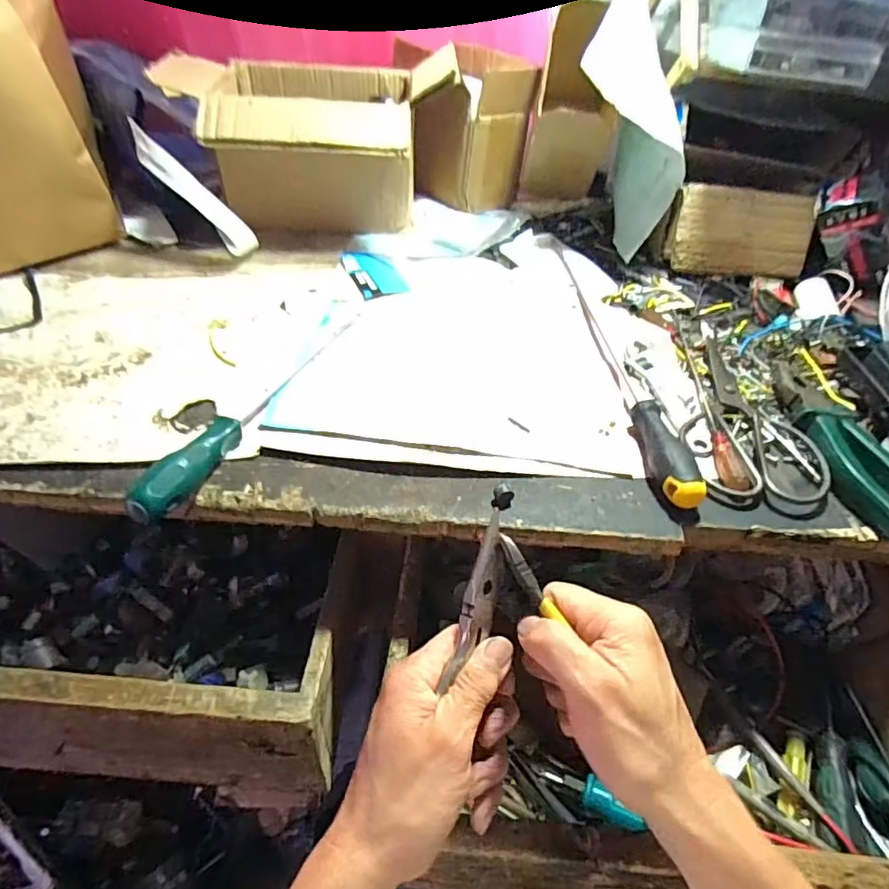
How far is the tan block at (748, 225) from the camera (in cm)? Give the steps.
Edges: (670, 226), (810, 240)
True size across the view ≈ 15.1 cm
Size in the image = √((810 - 670)² + (240 - 226)²) = 141 px
Focal length ≈ 570 px
Distance = focal length · true size / size in the image = 570 · 15.1 / 141 = 61.0 cm
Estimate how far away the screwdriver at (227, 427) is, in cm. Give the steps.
Edges: (128, 515), (359, 315)
True size across the view ≈ 23.6 cm
Size in the image = √((359 - 128)² + (515 - 315)²) = 306 px
Distance = focal length · true size / size in the image = 570 · 23.6 / 306 = 44.0 cm
